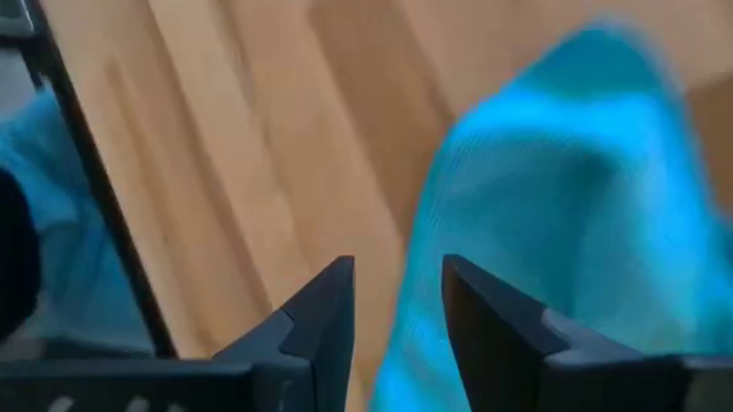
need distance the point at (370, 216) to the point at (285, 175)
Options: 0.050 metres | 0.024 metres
0.050 metres
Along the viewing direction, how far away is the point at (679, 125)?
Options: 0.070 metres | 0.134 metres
0.134 metres
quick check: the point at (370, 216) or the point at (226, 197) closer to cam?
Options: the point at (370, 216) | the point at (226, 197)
the point at (370, 216)
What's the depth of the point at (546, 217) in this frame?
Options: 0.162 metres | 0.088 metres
0.162 metres
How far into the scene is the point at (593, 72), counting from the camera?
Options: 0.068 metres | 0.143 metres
0.143 metres
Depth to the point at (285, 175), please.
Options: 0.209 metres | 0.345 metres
0.209 metres
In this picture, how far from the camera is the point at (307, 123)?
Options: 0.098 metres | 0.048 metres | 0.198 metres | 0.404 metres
0.198 metres
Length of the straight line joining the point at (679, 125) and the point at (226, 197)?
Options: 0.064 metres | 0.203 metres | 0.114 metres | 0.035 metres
0.203 metres
